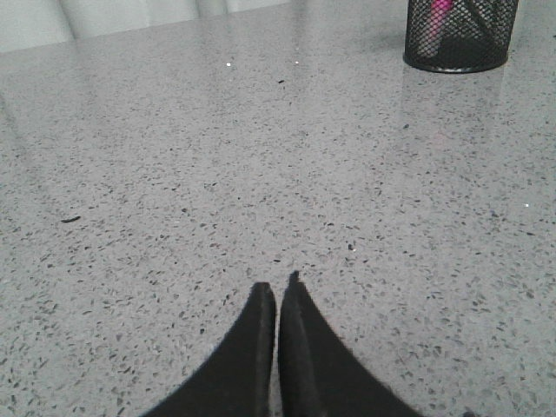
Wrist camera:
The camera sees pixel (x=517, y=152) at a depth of 0.235 metres.
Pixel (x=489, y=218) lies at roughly 0.195 metres from the camera.
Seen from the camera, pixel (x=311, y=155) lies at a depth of 0.257 metres.
